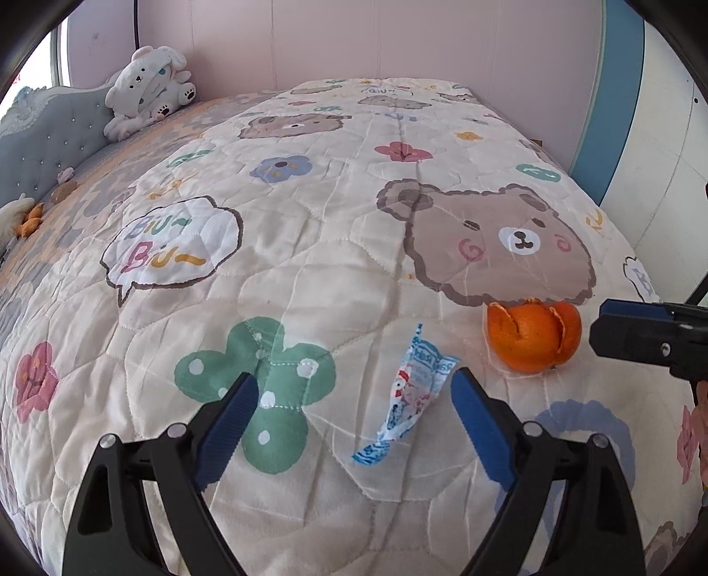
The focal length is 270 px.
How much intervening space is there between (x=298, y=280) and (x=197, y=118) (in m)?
1.20

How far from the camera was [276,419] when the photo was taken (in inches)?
4.82

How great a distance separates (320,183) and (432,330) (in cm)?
20.2

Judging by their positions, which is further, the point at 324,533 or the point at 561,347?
the point at 561,347

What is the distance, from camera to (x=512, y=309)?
137 mm

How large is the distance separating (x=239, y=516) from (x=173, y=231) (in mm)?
250

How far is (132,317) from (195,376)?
8.7 cm

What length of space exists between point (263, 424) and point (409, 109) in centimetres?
78.1

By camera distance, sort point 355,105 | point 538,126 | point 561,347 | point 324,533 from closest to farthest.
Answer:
1. point 324,533
2. point 561,347
3. point 355,105
4. point 538,126

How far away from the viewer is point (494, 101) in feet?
3.31

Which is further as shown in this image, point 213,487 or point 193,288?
point 193,288

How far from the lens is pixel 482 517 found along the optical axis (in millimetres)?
86

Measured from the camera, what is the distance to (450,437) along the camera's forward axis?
4.58 inches

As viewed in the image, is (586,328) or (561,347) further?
(586,328)

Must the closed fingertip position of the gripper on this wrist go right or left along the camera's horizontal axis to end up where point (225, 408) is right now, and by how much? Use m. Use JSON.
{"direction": "left", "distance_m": 0.044}

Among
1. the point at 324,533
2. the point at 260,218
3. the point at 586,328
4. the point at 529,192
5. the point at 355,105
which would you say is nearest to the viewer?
the point at 324,533

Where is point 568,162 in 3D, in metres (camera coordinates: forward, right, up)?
(1.088, 1.286, 0.834)

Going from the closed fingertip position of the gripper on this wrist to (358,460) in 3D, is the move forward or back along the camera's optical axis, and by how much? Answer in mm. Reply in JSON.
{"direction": "back", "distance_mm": 26}

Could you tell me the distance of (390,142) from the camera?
14.76 inches

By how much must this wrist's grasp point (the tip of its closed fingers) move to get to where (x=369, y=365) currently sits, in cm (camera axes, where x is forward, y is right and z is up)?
(1.1, 0.8, 0.1)

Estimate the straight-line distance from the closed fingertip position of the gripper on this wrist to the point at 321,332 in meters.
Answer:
0.04

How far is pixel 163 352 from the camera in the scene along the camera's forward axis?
0.14 metres

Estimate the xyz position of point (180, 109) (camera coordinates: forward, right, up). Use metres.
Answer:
(1.146, -1.115, 1.233)

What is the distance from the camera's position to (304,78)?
3.701 feet

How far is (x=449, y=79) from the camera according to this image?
990 mm

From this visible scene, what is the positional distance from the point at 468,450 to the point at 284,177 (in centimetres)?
31.0

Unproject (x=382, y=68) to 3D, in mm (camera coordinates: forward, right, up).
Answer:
(1027, 150, 1219)
